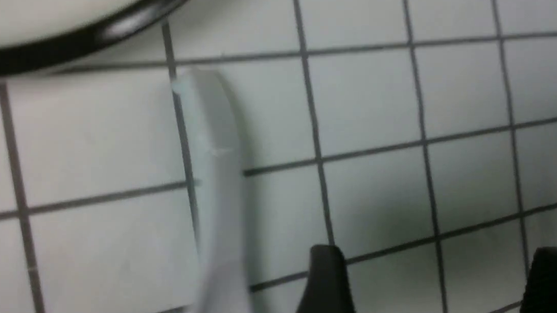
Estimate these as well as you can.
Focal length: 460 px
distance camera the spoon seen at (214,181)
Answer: about 0.155 meters
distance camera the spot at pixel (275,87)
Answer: about 0.167 meters
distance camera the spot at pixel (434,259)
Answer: about 0.194 meters
